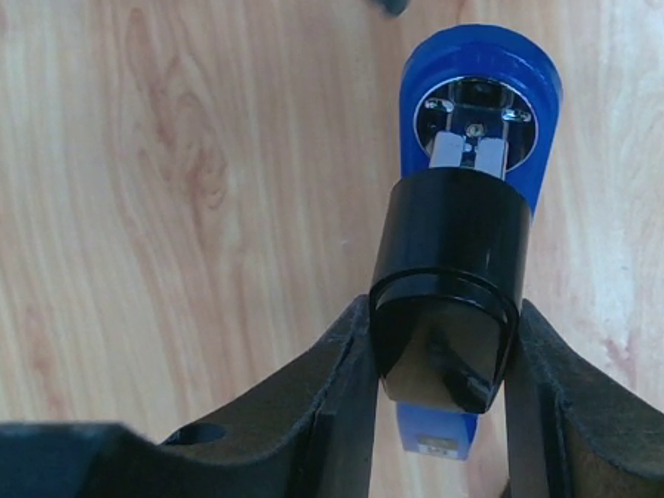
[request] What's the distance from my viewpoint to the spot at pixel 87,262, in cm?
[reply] 28.2 centimetres
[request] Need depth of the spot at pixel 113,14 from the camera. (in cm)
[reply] 26.7 centimetres
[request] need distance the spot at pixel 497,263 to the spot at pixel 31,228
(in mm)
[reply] 232 millimetres
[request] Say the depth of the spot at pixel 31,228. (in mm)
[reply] 285 millimetres
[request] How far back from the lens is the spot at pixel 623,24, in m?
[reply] 0.229 metres
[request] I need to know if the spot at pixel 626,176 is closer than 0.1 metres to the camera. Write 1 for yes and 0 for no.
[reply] 0
